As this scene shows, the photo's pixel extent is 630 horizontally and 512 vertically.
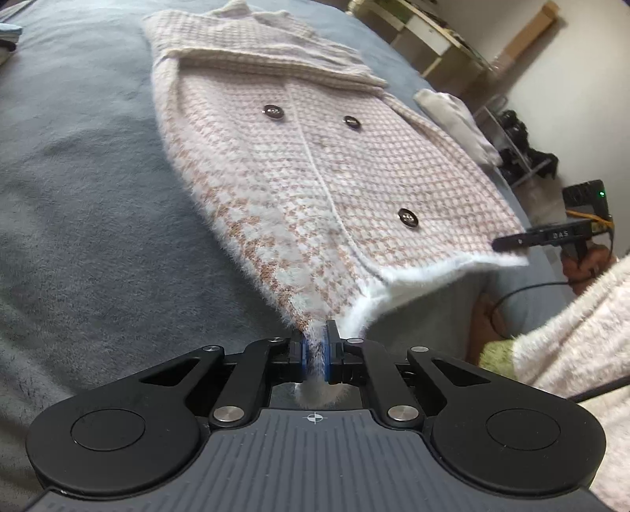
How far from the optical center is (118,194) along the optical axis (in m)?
0.193

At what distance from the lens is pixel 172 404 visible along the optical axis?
0.207 feet

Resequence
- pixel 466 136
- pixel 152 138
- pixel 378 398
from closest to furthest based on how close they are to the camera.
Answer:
pixel 378 398
pixel 152 138
pixel 466 136

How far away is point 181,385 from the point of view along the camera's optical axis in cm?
7.2

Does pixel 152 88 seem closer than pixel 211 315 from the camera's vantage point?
No

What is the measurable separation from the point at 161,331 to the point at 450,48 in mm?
1641

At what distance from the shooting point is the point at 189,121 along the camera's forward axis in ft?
0.753

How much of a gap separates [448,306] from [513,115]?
5.321 feet

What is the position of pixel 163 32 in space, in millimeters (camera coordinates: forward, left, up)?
(285, 215, 320)

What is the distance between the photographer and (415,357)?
92 mm

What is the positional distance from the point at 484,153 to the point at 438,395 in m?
0.700

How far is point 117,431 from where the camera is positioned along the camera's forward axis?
4.9cm

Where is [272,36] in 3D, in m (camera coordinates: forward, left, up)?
(0.384, 0.072, 0.366)

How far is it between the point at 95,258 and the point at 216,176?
10.7cm

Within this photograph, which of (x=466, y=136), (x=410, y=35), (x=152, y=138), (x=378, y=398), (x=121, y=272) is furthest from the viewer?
(x=410, y=35)

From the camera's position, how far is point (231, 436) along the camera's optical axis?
5.6cm

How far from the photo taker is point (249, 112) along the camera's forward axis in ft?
0.956

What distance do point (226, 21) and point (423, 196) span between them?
41.6cm

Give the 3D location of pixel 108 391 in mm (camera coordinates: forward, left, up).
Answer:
(62, 59, -37)

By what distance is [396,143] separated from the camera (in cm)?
38.9

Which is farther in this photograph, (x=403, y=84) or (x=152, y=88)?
(x=403, y=84)

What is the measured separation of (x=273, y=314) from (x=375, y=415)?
0.506 ft

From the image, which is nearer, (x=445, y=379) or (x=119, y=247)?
(x=445, y=379)
